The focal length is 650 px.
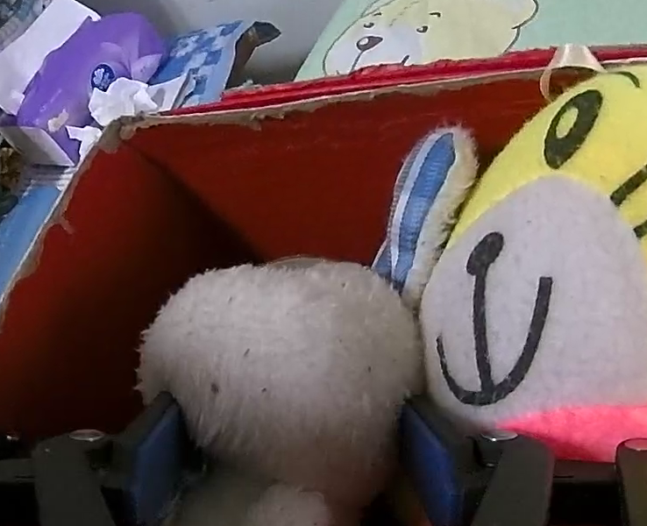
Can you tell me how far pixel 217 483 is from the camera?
0.12m

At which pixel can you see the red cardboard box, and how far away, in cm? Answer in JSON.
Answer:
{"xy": [161, 239], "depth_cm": 26.5}

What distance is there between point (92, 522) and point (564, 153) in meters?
0.11

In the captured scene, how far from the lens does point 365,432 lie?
0.12 meters

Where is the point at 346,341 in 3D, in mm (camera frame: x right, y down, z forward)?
(5, 15, 125)

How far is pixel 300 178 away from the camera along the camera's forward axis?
232 millimetres

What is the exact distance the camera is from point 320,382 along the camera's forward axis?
4.73 inches

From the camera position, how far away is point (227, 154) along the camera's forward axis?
0.779ft

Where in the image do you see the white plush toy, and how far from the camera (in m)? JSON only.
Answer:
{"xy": [293, 353], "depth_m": 0.122}

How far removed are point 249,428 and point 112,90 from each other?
1.531ft

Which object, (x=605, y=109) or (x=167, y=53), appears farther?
(x=167, y=53)

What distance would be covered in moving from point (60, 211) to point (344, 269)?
0.421ft

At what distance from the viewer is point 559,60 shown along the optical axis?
158 millimetres

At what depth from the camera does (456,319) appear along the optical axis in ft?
0.43

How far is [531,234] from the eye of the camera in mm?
128

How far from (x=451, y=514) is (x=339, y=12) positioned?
1.558 feet

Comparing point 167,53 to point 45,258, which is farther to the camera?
point 167,53

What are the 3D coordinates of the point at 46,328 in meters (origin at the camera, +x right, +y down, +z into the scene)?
(-0.098, 0.024, 0.215)

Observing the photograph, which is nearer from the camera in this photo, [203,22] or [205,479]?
[205,479]
